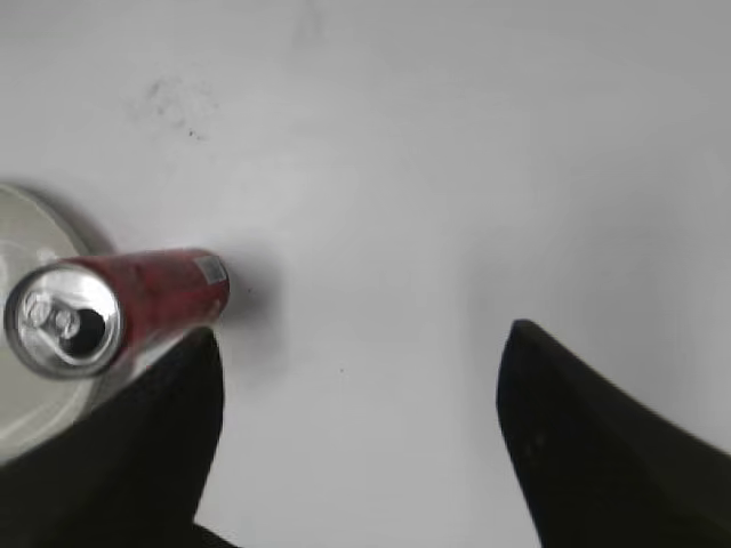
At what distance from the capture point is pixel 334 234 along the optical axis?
1.245ft

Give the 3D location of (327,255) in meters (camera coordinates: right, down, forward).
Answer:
(-0.028, 0.001, 0.381)

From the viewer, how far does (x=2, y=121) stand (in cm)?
39.5

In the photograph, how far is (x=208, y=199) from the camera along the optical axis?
1.265ft

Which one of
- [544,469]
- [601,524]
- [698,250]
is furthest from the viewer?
[698,250]

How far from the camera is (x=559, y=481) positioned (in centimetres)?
9.2

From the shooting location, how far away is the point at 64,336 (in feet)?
0.804

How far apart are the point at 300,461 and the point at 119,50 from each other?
30.8cm

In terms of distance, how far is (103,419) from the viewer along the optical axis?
0.084m

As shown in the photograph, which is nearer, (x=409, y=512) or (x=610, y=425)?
(x=610, y=425)

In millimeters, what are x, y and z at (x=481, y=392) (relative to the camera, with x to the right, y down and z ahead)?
(76, 93, 376)

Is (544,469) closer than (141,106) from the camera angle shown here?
Yes

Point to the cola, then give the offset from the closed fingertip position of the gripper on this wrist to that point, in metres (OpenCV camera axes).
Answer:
(125, 303), offset (-0.107, -0.003, 0.129)

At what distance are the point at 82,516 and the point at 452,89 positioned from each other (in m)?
0.345

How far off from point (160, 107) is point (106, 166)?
55 millimetres

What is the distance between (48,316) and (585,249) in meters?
0.307

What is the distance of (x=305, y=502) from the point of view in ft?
1.279

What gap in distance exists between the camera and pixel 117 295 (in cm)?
24.8
